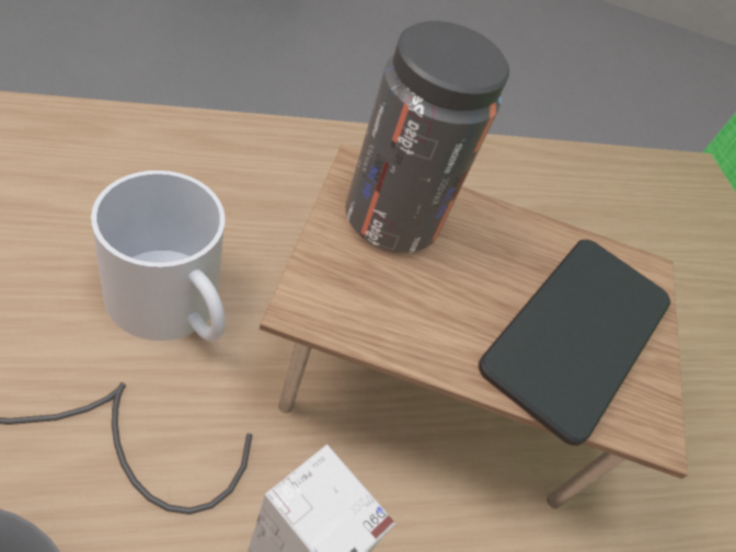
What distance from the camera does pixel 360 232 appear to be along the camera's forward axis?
1.435ft

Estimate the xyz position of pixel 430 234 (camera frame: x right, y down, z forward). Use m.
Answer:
(0.042, -0.027, 0.435)

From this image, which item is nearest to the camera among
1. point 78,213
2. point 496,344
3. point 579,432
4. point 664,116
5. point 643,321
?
point 579,432

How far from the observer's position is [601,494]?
0.51 m

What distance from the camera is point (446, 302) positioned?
429 mm

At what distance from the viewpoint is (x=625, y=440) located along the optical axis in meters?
0.40

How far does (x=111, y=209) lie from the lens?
476mm

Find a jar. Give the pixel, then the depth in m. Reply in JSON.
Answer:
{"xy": [424, 134], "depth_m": 0.360}

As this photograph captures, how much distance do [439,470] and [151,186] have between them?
30.5 centimetres

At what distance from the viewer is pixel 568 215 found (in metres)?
0.71

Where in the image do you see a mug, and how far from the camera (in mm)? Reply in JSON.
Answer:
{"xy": [160, 234], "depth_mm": 536}

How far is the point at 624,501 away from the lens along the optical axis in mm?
514

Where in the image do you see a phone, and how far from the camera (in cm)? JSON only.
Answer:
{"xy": [575, 341], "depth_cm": 42.4}

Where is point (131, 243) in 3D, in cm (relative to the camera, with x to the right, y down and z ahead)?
(-19.2, -2.6, 52.7)

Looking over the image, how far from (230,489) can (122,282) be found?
0.16m

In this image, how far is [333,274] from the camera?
42.2cm

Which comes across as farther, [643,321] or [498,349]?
[643,321]

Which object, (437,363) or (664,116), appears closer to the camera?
(437,363)

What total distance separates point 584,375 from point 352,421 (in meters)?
0.18

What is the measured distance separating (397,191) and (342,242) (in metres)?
0.06
